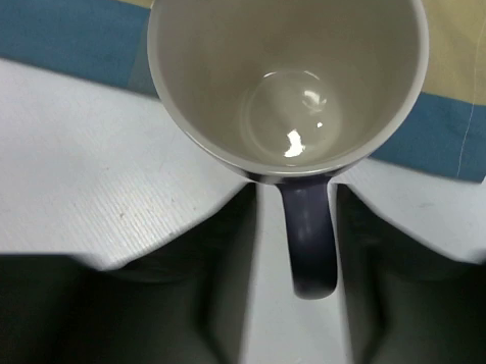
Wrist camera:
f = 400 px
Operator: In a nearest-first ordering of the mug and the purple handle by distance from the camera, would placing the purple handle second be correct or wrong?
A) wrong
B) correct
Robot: A)
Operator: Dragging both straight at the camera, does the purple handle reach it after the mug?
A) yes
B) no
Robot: B)
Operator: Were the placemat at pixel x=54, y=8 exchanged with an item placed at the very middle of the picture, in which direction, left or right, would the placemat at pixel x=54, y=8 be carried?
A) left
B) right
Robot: B)
